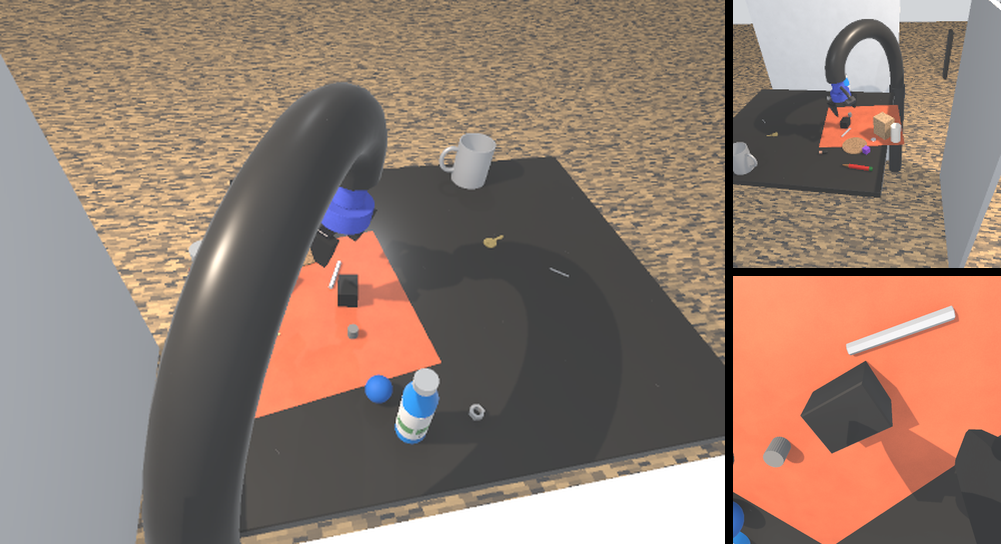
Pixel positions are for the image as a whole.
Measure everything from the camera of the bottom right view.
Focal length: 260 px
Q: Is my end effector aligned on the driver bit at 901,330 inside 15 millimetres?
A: No
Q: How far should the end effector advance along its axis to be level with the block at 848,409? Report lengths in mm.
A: Only counting the approach direction, the block at 848,409 is forward of the fingertip plane by 55 millimetres.
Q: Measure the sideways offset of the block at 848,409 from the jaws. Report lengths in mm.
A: Measured sideways from the fingers, the position of the block at 848,409 is 3 millimetres to the right.
